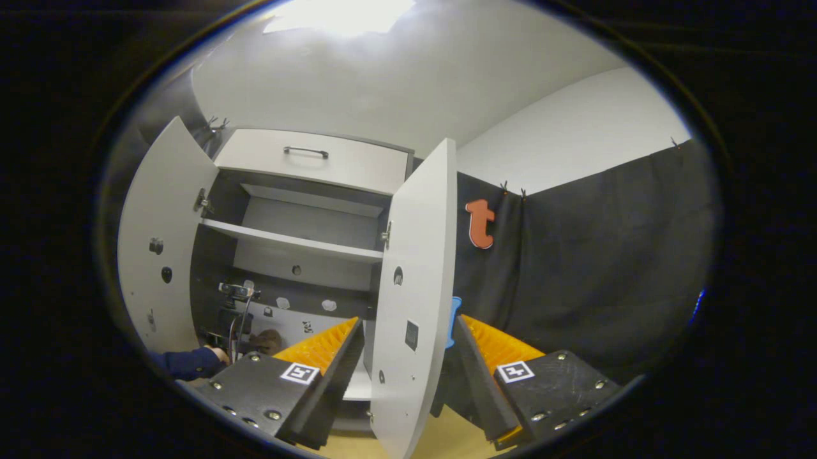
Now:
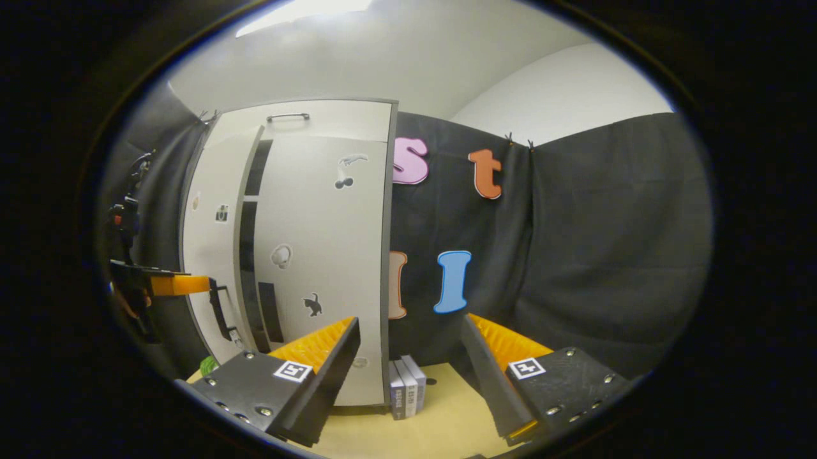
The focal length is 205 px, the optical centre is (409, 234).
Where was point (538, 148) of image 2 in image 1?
[530, 197]
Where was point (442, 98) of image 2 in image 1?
[441, 140]
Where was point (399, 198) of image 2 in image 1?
hidden
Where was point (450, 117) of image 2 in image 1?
hidden
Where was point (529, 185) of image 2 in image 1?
[518, 234]
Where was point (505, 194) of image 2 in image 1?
[496, 244]
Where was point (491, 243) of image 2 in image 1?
[480, 290]
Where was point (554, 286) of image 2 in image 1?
[538, 329]
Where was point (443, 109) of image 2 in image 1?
hidden
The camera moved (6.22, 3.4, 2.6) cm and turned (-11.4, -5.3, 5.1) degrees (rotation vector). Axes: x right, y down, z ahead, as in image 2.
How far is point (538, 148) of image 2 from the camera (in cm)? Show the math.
Match in image 1: (530, 197)
Lens distortion: too large to triangulate
Estimated depth ≈ 90.2 cm
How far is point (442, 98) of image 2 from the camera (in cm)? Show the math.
Match in image 1: (441, 140)
Lens distortion: too large to triangulate
Estimated depth ≈ 173.8 cm
